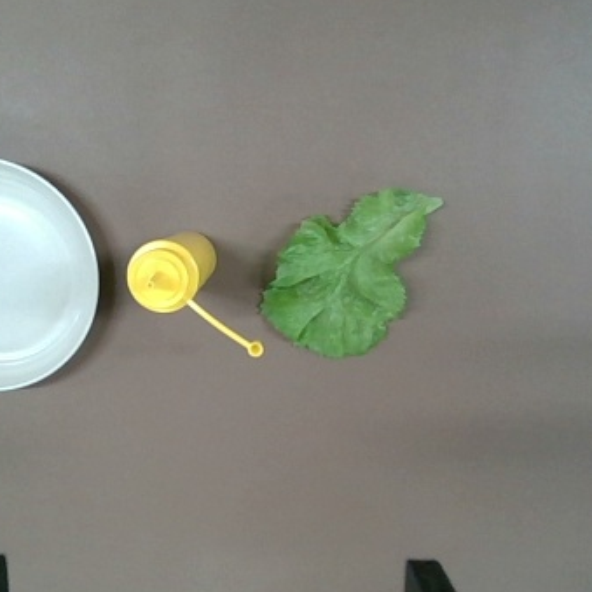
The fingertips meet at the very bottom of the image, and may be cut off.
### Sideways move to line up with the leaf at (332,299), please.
right: 7.9 centimeters

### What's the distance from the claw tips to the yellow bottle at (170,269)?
~29.4 centimeters

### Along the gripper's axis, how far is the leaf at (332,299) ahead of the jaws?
~42.5 centimeters

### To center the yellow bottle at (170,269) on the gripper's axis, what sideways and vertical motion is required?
left: 4.3 centimeters; up: 6.6 centimeters

